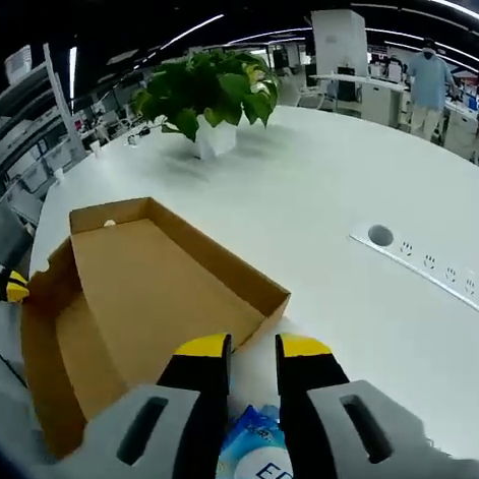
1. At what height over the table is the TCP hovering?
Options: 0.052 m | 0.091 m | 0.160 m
0.091 m
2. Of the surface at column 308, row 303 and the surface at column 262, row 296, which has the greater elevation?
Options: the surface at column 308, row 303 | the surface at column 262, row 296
the surface at column 262, row 296
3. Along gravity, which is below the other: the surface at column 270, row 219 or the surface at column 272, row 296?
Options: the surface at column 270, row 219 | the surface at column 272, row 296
the surface at column 270, row 219
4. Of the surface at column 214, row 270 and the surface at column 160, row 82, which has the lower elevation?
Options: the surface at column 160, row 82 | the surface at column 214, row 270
the surface at column 214, row 270
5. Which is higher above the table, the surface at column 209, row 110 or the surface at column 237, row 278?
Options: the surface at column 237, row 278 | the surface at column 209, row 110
the surface at column 209, row 110
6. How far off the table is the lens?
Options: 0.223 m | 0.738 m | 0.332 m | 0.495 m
0.223 m
